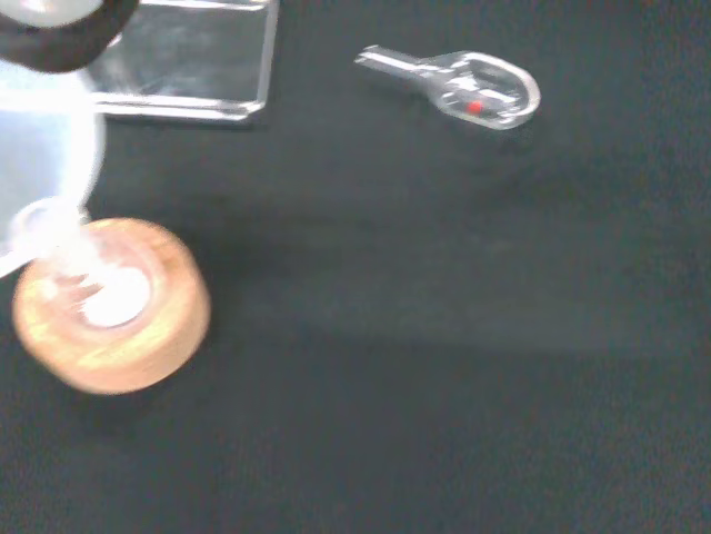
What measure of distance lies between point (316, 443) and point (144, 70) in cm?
24.9

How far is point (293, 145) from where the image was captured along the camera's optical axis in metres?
0.39

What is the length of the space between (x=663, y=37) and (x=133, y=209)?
0.34 meters

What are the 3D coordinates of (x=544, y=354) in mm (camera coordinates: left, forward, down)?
(-90, 330, 42)

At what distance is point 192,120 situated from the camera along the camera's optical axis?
0.39m

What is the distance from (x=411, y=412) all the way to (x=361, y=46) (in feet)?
0.77

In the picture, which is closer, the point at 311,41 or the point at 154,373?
the point at 154,373

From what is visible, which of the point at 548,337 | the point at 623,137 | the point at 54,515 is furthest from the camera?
the point at 623,137

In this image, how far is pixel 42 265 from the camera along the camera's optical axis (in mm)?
314

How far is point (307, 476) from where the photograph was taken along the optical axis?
30.0 centimetres

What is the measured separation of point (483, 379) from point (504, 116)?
0.16 meters

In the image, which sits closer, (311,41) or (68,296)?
(68,296)

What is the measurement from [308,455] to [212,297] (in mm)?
93

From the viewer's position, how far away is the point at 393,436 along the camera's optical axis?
0.31m

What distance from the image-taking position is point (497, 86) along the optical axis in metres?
0.39

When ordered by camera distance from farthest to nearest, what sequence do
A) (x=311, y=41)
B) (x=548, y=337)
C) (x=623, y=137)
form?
(x=311, y=41) → (x=623, y=137) → (x=548, y=337)

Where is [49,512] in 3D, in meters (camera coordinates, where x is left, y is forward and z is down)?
(0.132, 0.291, 0.104)

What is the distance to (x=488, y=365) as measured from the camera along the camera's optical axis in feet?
1.07

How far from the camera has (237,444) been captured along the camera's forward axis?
307mm

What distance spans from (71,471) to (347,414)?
12.3 cm

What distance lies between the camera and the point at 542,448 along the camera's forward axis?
12.13 inches

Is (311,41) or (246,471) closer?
(246,471)

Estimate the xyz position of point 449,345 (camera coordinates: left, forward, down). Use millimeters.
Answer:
(-44, 331, 38)
